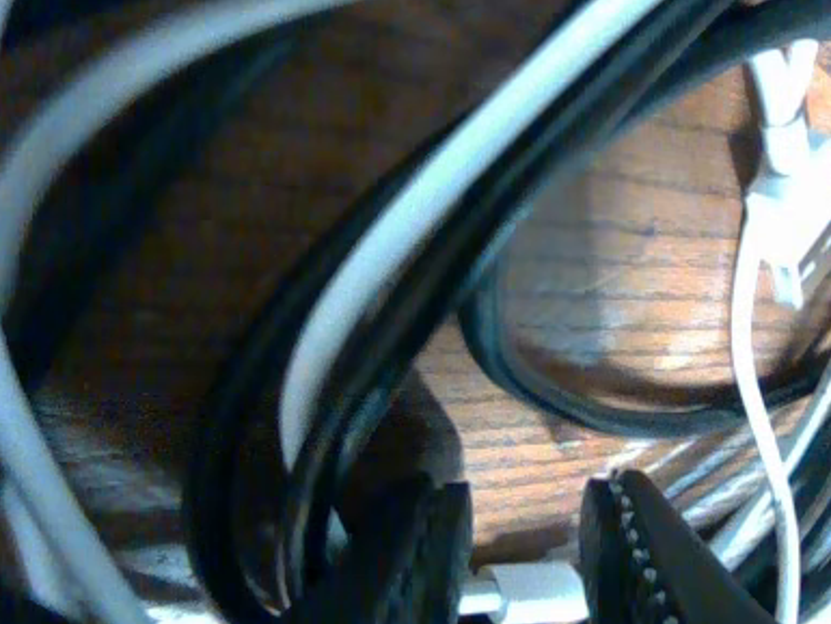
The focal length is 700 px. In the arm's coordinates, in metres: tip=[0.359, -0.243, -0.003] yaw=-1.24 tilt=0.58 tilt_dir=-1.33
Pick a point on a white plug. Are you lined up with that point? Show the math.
White plug: at (525, 594)
Spot straight below the gripper: (489, 481)
Error right in the picture ≈ 0.002 m
Error up in the picture ≈ -0.019 m
Picture right, in the arm's axes = (cos(yaw), sin(yaw)) = (cos(-1.24), sin(-1.24)) = (0.325, -0.946)
Picture up, in the arm's axes = (-sin(yaw), cos(yaw)) = (0.946, 0.325)
Move = error right × picture right + error up × picture up = 0.002 × (0.325, -0.946) + (-0.019) × (0.946, 0.325) = (-0.017, -0.008) m
New position = tip + move = (0.359, -0.243) + (-0.017, -0.008) = (0.342, -0.251) m
Distance to move = √((-0.017)² + (-0.008)²) = 0.019 m
Lined up (within 0.02 m)? 0.019 < 0.02, so yes
